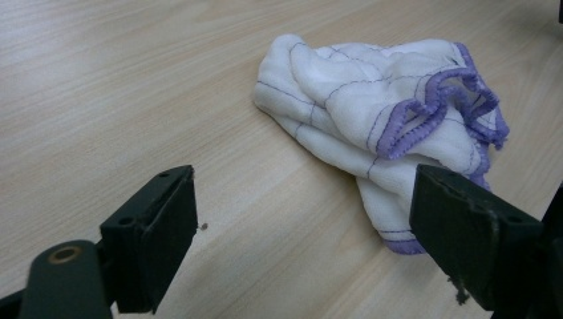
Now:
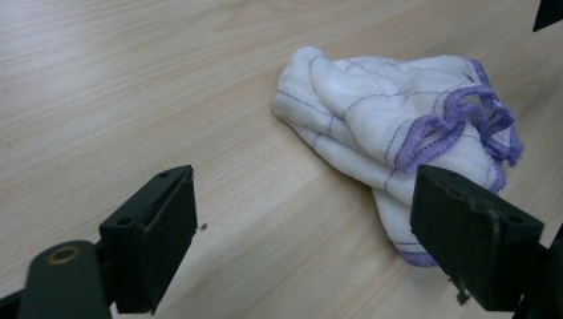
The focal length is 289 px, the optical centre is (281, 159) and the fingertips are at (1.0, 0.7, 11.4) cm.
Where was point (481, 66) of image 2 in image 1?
[466, 49]
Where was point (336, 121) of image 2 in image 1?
[317, 110]
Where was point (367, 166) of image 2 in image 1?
[349, 155]
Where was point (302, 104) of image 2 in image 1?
[282, 93]
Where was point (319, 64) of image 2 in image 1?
[299, 52]
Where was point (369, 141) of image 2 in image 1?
[351, 129]
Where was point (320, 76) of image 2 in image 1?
[300, 64]
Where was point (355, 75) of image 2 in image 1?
[336, 62]
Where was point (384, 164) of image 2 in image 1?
[366, 151]
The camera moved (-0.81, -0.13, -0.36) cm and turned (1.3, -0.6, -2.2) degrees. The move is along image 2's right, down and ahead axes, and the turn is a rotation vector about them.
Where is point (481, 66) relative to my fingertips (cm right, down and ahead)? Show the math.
In image 1: (466, 49)
Lens distortion: small
With the camera's turn undone = (466, 49) rotated by (-1.3, 0.6, 2.2) degrees = (473, 63)
Shift in x = 473 - 481 = -8 px, too small to triangulate
Depth: about 19.0 cm
Right of the camera: about 13.3 cm
Down from the camera: about -6.2 cm
Offset = (right, down, depth) - fingertips = (13.3, -6.2, 19.0) - (1.0, 0.7, 11.4) = (12.3, -6.9, 7.6) cm
If I closed now, would that point be between the fingertips? no
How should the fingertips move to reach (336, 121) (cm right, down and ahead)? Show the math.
In image 1: (317, 110)
Lens distortion: small
With the camera's turn undone = (317, 110) rotated by (-1.3, 0.6, 2.2) degrees = (322, 118)
Shift in x = 322 - 336 = -14 px
Pixels from centre = 322 - 281 = 41 px
Depth = (focal length * move right - pixels from centre * move ahead) / shift = (289 * (-0.81) - 41 * (-0.36)) / (-14) = (-234.09 - (-14.76)) / (-14) = -219.33 / (-14) = 15.7 cm
Right of the camera = (x - centre x) * depth / focal length = (336 - 281) * 15.7 / 289 = 3.0 cm
Down from the camera = (y - centre y) * depth / focal length = (121 - 159) * 15.7 / 289 = -2.1 cm
Offset = (right, down, depth) - fingertips = (3.0, -2.1, 15.7) - (1.0, 0.7, 11.4) = (2.0, -2.8, 4.3) cm
If I closed now, would that point be between the fingertips? no
